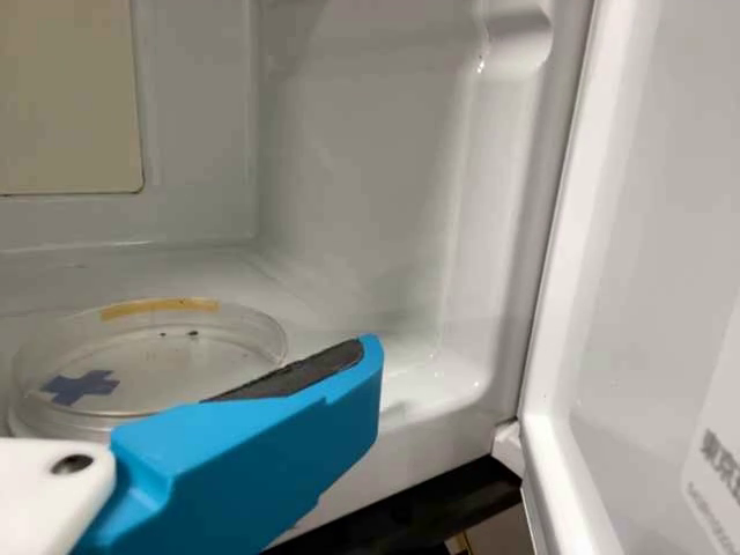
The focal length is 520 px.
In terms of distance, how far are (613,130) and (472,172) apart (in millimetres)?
64

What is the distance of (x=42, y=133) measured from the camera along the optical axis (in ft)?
1.066

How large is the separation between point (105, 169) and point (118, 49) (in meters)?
0.076

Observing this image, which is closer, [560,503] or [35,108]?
[560,503]

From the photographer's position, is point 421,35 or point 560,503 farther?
point 421,35

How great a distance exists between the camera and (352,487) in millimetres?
191

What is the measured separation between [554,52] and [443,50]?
56 mm

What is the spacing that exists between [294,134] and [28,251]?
189 millimetres

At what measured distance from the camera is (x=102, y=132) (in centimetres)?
34.0

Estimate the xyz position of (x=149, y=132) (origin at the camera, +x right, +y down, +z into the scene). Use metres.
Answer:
(-0.149, -0.098, 0.355)

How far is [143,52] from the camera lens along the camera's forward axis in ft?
1.113

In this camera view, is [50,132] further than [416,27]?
Yes

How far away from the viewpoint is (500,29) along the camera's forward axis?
200mm

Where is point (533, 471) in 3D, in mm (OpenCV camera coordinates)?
(54, 64, 174)

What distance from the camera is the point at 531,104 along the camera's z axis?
0.191m

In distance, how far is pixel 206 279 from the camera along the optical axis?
340mm

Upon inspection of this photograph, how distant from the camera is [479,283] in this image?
0.219 meters

